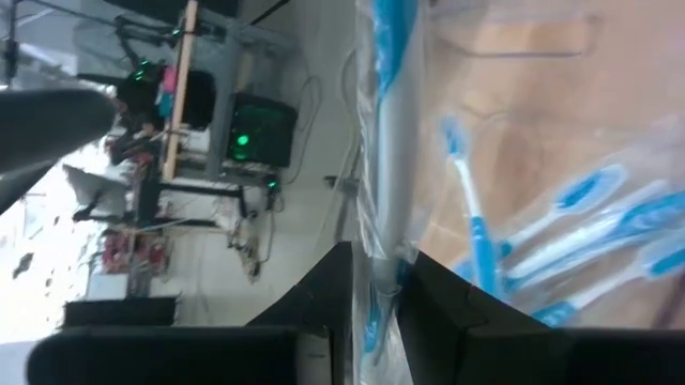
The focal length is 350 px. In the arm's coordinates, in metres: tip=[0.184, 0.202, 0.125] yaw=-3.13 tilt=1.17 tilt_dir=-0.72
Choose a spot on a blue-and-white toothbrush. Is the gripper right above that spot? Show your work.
Blue-and-white toothbrush: pixel (659, 262)
Spot straight below the gripper: (547, 269)
Error right in the picture: about 0.032 m
Error up in the picture: about 0.001 m
Picture right, in the arm's axes = (cos(yaw), sin(yaw)) = (cos(-3.13), sin(-3.13)) = (-1.000, -0.012)
Picture up, in the arm's axes = (-sin(yaw), cos(yaw)) = (0.012, -1.000)
Move = error right * picture right + error up * picture up = 0.032 * (-1.000, -0.012) + 0.001 * (0.012, -1.000) = (-0.032, -0.001) m
Target = tip + move = (0.184, 0.202) + (-0.032, -0.001) = (0.152, 0.201) m
Length of the move = sqrt((-0.032)^2 + (-0.001)^2) = 0.032 m
Lined up (within 0.02 m)? 0.032 >= 0.02, so no
